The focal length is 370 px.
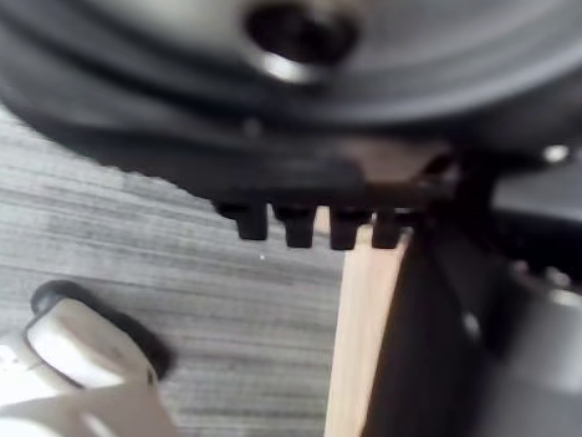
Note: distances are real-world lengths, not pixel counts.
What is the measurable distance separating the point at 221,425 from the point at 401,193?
541mm

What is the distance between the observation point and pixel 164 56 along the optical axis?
47 millimetres

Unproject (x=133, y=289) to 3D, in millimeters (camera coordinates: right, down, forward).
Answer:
(-207, 96, 514)

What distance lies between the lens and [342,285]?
591 mm

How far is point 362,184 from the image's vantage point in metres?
0.062

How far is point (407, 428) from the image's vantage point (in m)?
0.058

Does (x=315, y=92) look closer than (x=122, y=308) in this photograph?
Yes

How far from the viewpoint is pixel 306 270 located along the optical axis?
0.572m

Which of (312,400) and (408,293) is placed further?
(312,400)

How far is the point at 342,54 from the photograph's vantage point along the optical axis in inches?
1.75

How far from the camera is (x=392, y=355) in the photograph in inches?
2.51

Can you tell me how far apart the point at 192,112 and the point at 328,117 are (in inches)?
0.69

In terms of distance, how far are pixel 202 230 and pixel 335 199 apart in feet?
1.625

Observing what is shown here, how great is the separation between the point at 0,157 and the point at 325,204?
1.914ft

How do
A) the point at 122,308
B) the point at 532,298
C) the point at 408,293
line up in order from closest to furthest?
1. the point at 532,298
2. the point at 408,293
3. the point at 122,308

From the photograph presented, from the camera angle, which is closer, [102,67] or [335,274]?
[102,67]

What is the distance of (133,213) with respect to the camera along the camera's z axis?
53.4 cm

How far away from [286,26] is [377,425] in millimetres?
67

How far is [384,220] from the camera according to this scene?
8.8 centimetres

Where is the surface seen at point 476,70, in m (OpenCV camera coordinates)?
(0.021, -0.017, 0.042)

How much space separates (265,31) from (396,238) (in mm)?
65

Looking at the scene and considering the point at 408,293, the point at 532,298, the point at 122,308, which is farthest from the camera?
the point at 122,308

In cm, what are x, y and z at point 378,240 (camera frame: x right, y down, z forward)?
(2.4, 0.6, 10.0)
